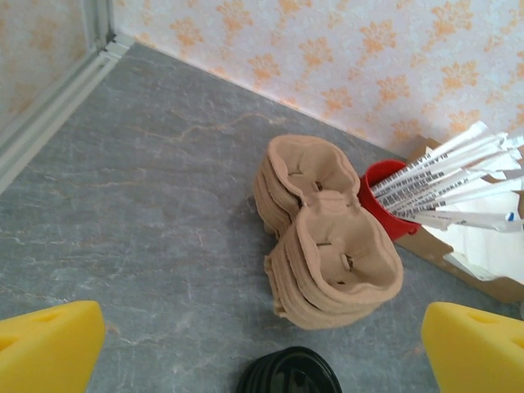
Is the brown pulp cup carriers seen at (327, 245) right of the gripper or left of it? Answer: Right.
